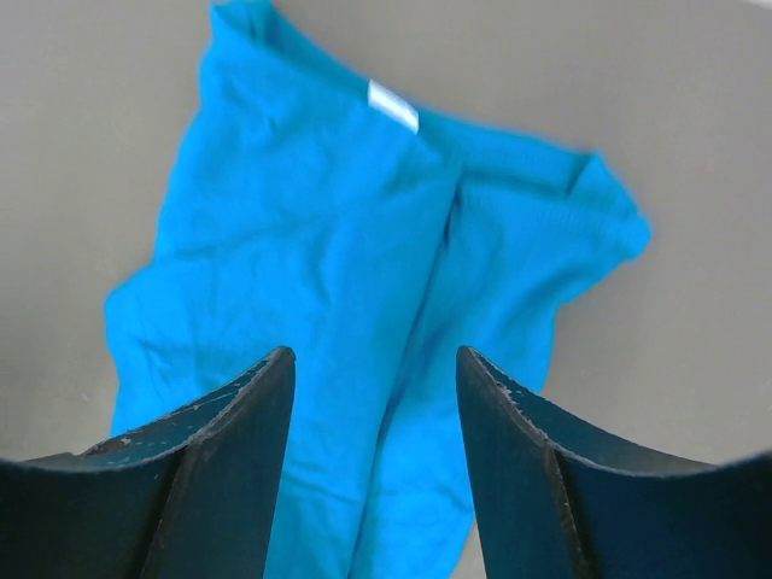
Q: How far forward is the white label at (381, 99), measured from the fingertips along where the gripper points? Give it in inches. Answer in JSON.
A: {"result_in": 3.7}
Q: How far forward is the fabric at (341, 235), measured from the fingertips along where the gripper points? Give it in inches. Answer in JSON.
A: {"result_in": 2.3}
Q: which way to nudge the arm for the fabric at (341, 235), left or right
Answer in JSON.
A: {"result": "left"}
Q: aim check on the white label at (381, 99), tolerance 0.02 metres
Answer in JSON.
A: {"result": false}
